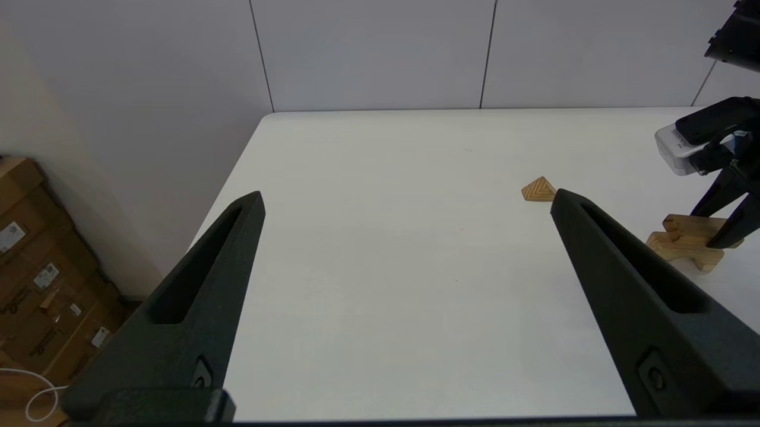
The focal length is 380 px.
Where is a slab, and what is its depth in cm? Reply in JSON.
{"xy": [692, 225], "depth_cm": 39.0}
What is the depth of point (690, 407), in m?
0.07
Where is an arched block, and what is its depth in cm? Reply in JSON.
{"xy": [683, 252], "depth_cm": 39.7}
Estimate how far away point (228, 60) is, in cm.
68.2
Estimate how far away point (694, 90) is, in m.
0.69
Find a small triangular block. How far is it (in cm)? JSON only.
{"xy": [538, 190], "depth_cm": 51.2}
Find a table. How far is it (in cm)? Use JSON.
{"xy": [386, 267], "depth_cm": 42.8}
